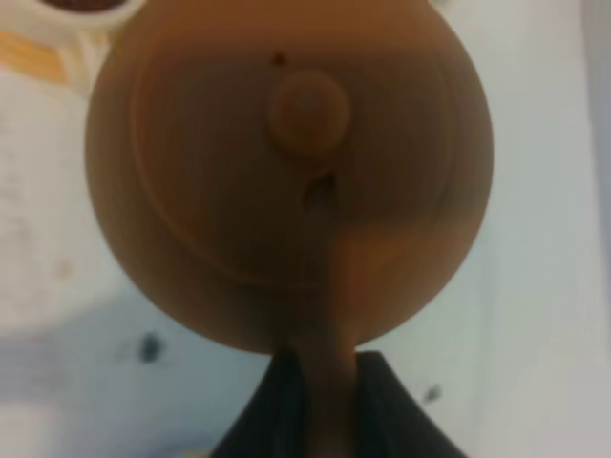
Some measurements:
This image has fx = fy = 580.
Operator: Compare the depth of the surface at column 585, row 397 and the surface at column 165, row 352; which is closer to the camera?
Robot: surface at column 165, row 352
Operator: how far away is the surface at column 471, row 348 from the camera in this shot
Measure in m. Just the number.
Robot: 0.345
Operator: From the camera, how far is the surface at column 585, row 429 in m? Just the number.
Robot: 0.424
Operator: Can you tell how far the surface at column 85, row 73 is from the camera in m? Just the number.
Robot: 0.205
